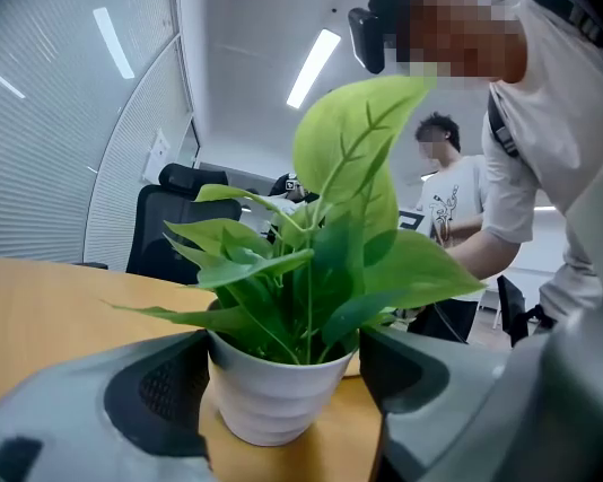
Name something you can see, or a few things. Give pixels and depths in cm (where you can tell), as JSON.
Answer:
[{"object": "plant", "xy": [320, 257], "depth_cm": 8.5}, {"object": "pot", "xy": [274, 397]}]

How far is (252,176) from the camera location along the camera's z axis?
127.60 inches

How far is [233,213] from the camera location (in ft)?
2.781

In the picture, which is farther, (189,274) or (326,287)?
(189,274)

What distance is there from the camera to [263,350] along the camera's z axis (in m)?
0.084

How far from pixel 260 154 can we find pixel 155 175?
2.241m

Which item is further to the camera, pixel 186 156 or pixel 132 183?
pixel 186 156

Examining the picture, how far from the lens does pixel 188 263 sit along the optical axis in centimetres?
69.0

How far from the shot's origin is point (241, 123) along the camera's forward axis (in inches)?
114.83

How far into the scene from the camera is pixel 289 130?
3212mm

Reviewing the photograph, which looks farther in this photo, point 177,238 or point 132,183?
point 132,183

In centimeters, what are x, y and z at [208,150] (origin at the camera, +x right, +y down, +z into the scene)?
(-177.6, -178.6, 282.6)

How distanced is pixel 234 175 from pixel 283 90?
75.25 inches

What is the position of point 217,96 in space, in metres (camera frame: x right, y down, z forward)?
(-1.485, -2.701, 2.387)

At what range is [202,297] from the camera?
363 millimetres

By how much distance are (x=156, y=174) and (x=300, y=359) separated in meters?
2.061

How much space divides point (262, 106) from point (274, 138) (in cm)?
68.5

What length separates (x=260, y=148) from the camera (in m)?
3.148
